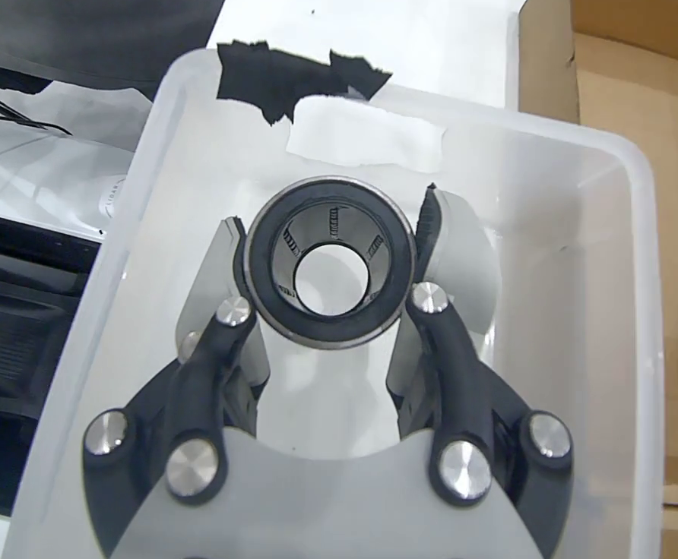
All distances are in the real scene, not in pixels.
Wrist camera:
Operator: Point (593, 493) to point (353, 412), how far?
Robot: About 0.114 m
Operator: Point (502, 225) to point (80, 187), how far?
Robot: About 0.485 m
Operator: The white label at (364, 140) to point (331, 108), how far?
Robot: About 0.026 m
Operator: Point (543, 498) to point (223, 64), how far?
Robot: About 0.160 m
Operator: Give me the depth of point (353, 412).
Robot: About 0.212 m
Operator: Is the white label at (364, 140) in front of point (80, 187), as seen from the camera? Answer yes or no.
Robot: Yes
